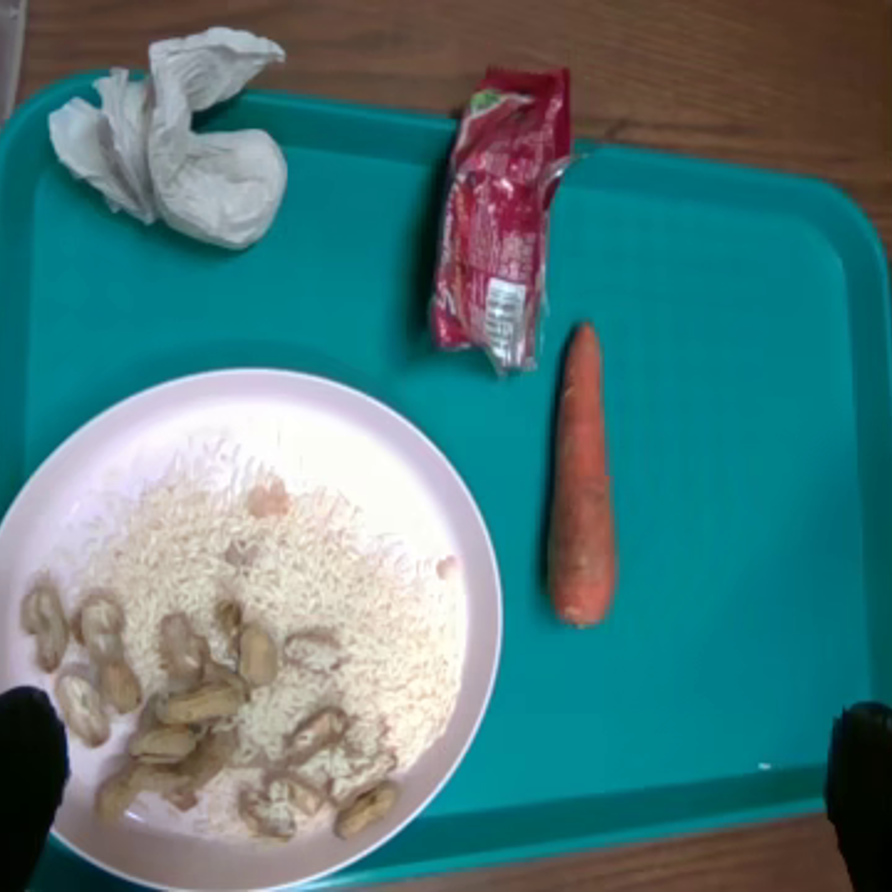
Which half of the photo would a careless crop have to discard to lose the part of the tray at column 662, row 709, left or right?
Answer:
right
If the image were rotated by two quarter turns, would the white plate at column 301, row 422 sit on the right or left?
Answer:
right
